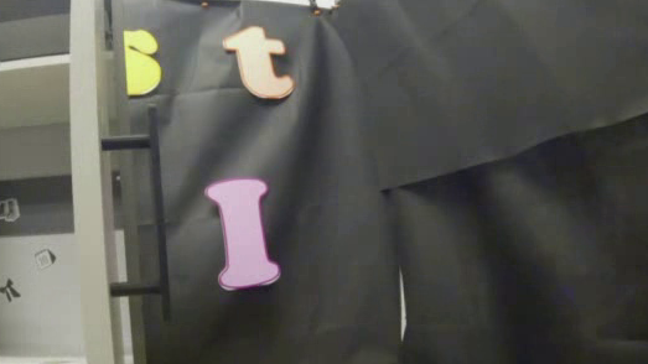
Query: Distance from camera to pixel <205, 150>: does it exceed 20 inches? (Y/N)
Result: Y
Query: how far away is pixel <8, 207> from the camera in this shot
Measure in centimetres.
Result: About 57.8 centimetres.
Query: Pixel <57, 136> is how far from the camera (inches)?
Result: That's 25.2 inches.
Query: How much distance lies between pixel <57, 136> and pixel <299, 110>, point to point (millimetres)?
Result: The distance is about 668 millimetres.
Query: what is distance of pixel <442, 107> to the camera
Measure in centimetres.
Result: That's 94.5 centimetres.
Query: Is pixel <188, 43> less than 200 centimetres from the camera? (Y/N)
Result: Y
